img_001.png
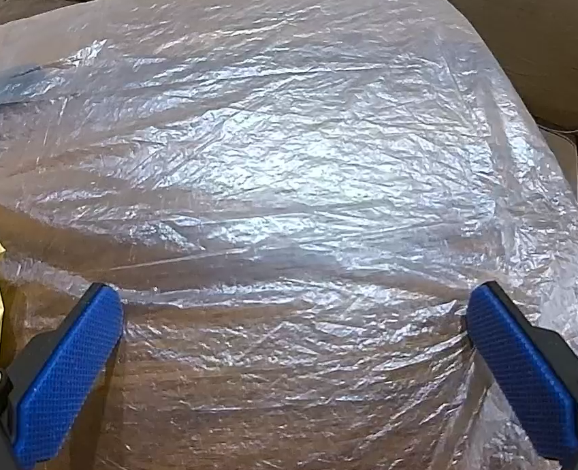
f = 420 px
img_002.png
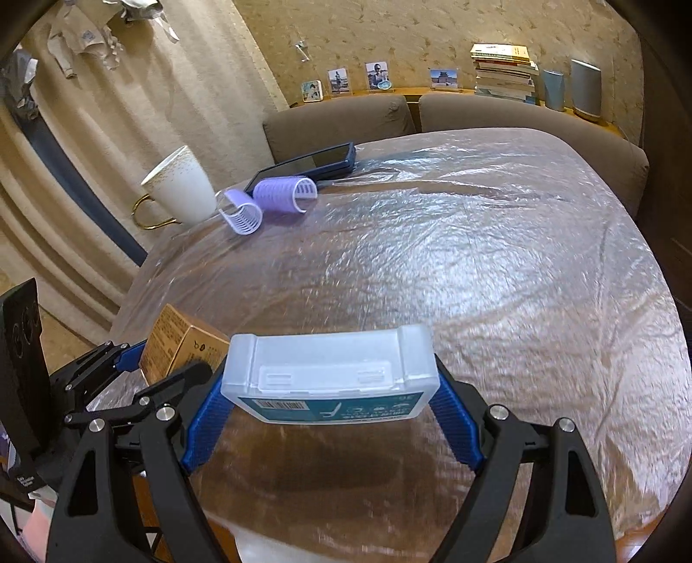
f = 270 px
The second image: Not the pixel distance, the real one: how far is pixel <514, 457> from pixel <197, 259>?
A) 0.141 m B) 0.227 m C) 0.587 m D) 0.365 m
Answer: D
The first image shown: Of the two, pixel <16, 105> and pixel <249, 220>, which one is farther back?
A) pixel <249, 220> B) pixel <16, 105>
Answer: B
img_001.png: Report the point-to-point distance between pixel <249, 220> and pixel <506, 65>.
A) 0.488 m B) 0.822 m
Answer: B
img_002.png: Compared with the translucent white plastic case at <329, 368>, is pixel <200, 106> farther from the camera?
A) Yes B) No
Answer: A
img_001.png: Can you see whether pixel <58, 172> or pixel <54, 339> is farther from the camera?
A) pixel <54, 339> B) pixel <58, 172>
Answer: B
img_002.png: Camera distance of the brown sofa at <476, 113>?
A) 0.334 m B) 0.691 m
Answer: B
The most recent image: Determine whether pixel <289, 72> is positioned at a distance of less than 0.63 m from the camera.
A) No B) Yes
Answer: A
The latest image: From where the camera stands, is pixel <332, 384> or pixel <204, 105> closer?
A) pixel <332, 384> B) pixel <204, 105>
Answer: A
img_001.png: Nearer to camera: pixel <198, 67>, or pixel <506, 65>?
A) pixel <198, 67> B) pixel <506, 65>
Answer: A
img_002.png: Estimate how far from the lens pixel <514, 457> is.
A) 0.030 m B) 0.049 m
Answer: B
